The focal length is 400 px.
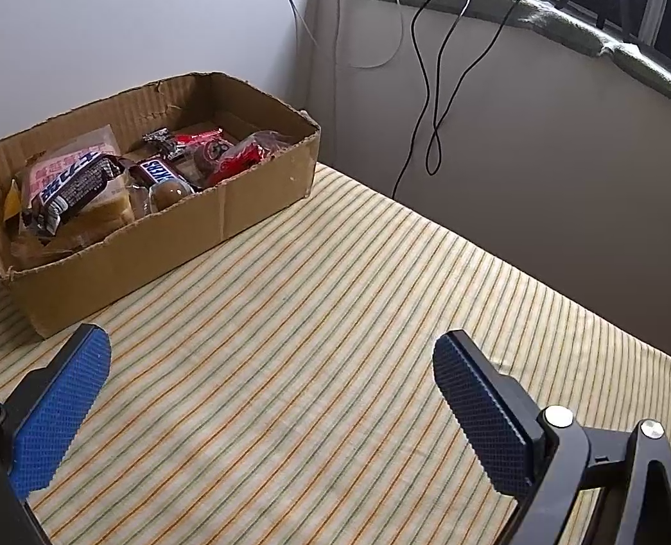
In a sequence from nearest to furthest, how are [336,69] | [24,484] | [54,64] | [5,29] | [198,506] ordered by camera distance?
[24,484], [198,506], [5,29], [54,64], [336,69]

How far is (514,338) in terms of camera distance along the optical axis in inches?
10.81

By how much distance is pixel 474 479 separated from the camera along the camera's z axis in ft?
0.665

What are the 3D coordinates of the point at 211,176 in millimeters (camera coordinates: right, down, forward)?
(-93, -72, 282)

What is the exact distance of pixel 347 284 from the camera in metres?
0.282

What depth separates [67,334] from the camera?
0.680 feet

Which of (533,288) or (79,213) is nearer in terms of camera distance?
(79,213)

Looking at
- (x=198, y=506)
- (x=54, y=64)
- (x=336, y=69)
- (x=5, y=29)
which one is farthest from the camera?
(x=336, y=69)

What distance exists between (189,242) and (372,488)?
19.3cm

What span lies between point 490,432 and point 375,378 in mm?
160

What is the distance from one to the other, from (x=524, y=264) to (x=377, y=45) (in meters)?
0.448

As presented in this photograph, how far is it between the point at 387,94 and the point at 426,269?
426 millimetres

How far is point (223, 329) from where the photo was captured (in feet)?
0.791

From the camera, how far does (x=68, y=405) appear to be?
7.5 centimetres

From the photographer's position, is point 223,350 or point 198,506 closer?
point 198,506

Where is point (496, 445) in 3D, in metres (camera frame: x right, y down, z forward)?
(0.037, 0.039, 0.078)

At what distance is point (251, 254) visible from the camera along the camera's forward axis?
0.931 ft

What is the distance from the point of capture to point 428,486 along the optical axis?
0.650 ft

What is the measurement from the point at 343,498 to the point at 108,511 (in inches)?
4.79

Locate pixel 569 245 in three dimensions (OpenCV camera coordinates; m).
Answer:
(0.396, -0.031, 0.582)

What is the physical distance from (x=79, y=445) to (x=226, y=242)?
0.587ft

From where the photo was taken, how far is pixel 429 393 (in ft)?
0.778

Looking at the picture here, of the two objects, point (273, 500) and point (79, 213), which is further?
point (79, 213)
